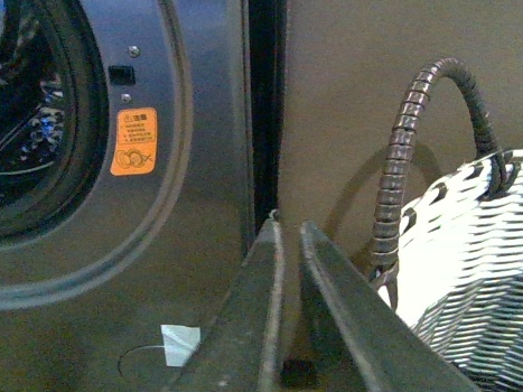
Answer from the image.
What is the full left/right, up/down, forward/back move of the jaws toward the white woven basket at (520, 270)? It needs 21.6 cm to the right, 20.5 cm down and 17.6 cm forward.
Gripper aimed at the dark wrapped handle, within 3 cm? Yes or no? no
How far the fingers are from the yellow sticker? Looks like 26.1 cm.
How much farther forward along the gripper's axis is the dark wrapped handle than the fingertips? I'd say 9.3 cm.
